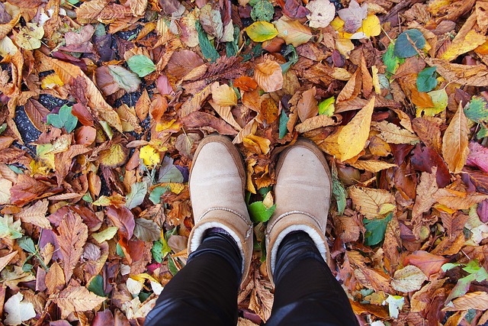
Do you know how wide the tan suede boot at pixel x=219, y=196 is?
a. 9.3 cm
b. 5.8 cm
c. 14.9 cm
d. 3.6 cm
a
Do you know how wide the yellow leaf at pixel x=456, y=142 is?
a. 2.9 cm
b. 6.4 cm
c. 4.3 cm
c
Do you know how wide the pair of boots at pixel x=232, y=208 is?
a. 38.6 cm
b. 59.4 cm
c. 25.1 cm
c
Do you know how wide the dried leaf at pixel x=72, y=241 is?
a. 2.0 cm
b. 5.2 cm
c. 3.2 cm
b
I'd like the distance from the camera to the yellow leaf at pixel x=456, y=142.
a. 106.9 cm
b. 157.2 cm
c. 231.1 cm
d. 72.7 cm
d
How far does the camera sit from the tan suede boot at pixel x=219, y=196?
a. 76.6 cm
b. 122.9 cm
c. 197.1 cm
a
